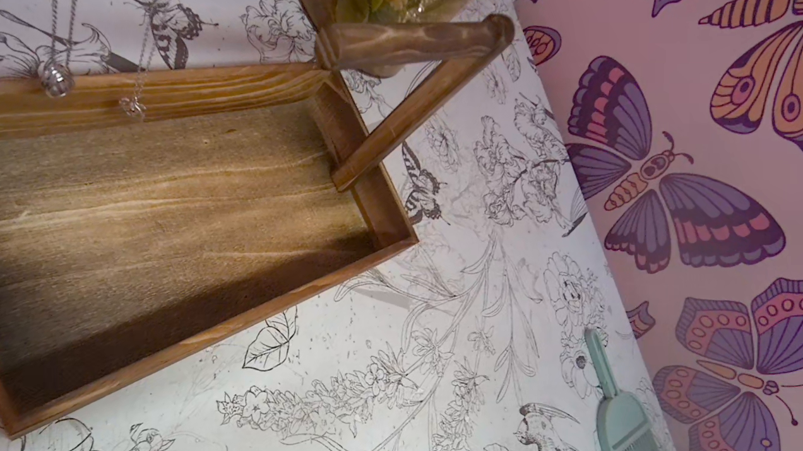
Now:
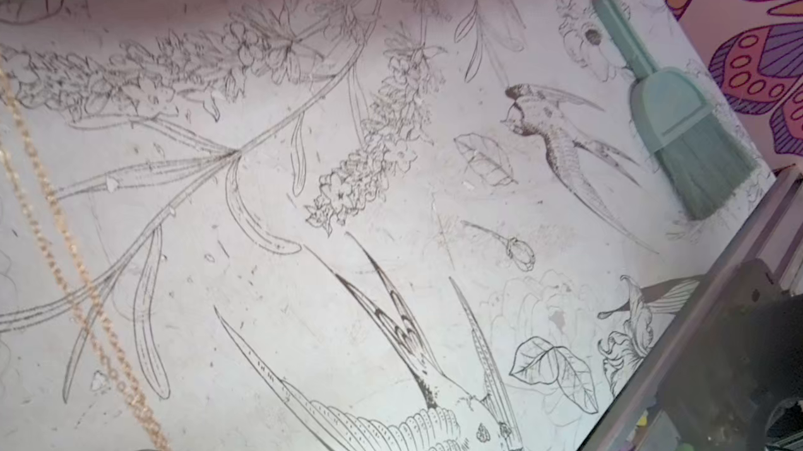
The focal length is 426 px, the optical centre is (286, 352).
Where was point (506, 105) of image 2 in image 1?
[518, 420]
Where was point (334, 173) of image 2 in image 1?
out of view
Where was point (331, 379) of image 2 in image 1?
out of view
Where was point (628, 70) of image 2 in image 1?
[599, 389]
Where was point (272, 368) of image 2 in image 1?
out of view
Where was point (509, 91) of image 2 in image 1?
[521, 408]
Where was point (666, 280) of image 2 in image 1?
out of view
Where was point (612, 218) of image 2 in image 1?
out of view
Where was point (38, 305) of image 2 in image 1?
out of view
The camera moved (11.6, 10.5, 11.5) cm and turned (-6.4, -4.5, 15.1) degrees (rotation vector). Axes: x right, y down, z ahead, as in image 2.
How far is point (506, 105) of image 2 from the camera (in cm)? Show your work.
Same point in image 1: (518, 420)
Lens distortion: small, but non-square pixels can throw off triangulation
Estimated depth ≈ 28.3 cm
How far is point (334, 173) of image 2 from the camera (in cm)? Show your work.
Same point in image 1: out of view, so can't triangulate
Estimated depth ≈ 21.4 cm
